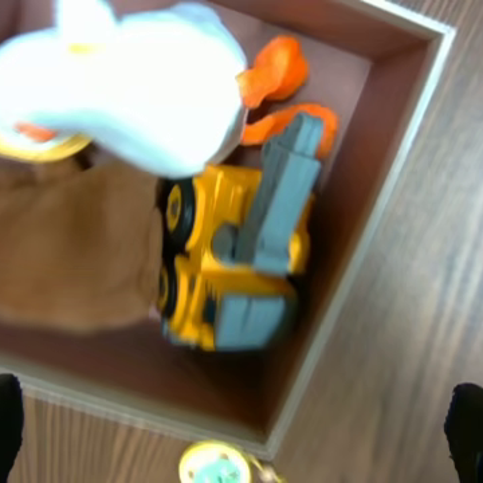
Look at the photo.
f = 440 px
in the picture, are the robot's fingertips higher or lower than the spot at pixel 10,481 Higher
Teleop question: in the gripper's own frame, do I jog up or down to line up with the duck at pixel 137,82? up
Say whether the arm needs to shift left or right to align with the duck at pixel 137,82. left
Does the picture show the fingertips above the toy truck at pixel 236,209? No
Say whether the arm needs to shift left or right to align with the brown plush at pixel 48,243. left
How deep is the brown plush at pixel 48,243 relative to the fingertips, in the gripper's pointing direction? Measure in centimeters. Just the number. 9.6
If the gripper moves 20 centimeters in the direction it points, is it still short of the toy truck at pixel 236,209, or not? No
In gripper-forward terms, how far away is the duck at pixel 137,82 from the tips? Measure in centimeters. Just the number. 11.5
